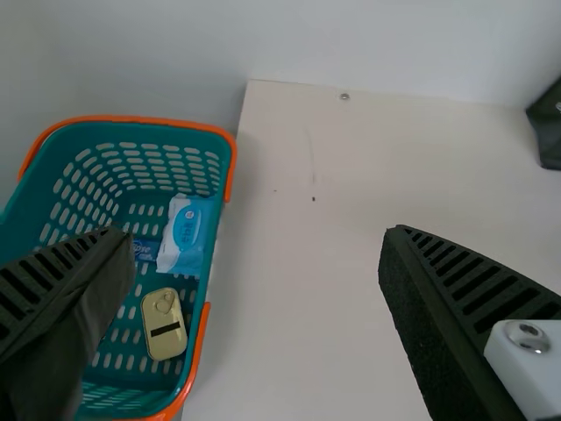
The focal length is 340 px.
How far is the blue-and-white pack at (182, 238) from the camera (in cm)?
57.1
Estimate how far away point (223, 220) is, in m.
0.479
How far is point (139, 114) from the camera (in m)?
0.695
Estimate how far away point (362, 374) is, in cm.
39.6
